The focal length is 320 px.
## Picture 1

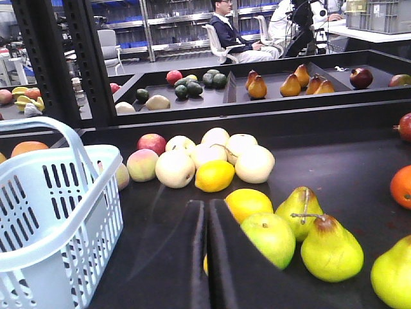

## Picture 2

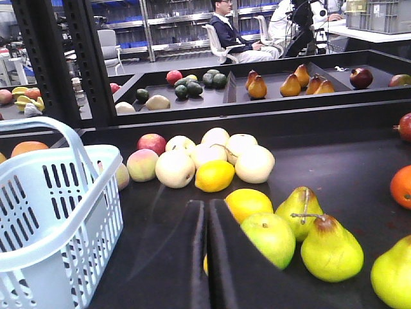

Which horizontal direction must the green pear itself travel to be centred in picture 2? left
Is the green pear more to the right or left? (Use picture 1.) right
